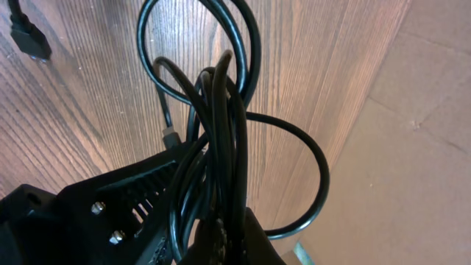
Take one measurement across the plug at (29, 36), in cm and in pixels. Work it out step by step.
Physical size ~ 2.5 cm
Endpoints: (18, 47), (38, 30)
Apparent size = sqrt((38 - 18)**2 + (47 - 30)**2) = 26 px
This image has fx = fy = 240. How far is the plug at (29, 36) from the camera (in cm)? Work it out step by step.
Distance from the camera = focal length * physical size / apparent size = 240 * 2.5 / 26 = 23.1 cm
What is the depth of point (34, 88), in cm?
24.2
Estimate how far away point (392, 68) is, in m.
0.48
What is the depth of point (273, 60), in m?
0.36
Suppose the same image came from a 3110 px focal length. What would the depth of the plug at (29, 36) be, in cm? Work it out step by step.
Distance from the camera = focal length * physical size / apparent size = 3110 * 2.5 / 26 = 299.0 cm
